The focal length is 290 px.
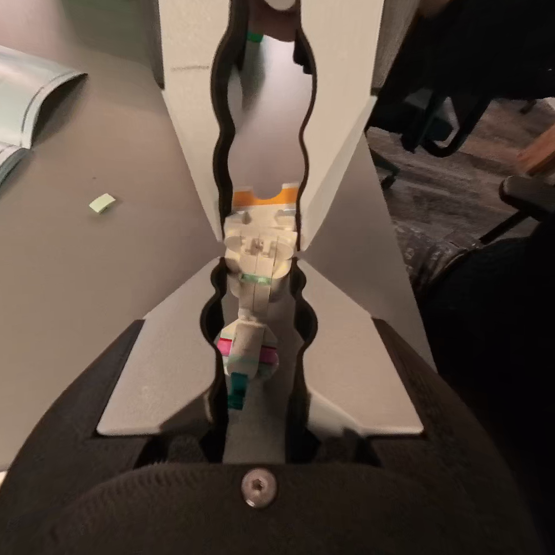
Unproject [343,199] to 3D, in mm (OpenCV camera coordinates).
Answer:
(65, -78, 302)

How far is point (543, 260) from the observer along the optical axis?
263 mm

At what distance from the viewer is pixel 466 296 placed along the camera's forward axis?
1.065 ft

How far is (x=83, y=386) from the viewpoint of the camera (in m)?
0.068

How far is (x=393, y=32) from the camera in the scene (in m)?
0.095

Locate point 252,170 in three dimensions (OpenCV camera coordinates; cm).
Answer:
(-2.5, -10.2, 28.4)

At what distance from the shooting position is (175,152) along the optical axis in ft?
0.865

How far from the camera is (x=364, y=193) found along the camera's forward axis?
0.318m

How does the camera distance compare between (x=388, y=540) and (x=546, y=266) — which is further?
(x=546, y=266)

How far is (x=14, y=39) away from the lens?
0.275 m

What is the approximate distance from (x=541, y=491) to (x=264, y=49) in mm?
555

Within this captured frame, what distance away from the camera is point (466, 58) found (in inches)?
9.28

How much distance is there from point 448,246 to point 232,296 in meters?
0.396

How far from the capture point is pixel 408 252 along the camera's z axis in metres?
0.444

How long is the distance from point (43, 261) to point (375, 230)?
27.3 centimetres

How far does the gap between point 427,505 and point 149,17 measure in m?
0.153

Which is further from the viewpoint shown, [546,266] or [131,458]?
[546,266]

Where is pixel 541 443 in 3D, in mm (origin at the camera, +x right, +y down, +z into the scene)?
(190, 121, 215)

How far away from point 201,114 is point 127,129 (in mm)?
196
